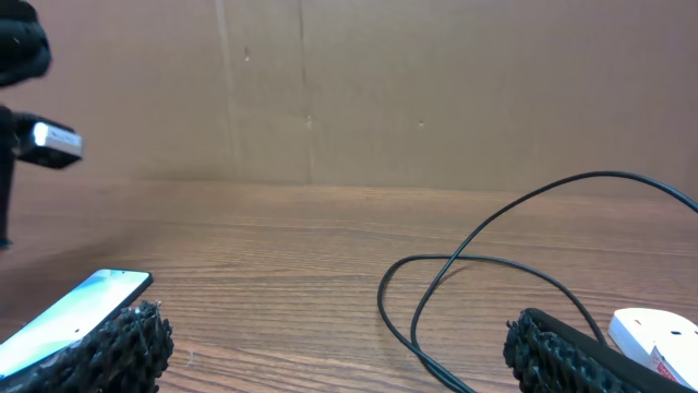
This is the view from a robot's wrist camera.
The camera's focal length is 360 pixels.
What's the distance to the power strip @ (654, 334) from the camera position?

28.8 cm

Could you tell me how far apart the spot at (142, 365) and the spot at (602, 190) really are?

68.3 cm

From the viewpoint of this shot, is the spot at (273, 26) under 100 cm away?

yes

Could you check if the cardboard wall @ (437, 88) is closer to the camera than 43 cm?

no

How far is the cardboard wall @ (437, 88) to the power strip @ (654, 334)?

40.4 cm

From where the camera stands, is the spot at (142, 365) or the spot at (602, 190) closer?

the spot at (142, 365)

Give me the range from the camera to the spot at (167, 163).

68.5 cm

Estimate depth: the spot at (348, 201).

58.4 cm

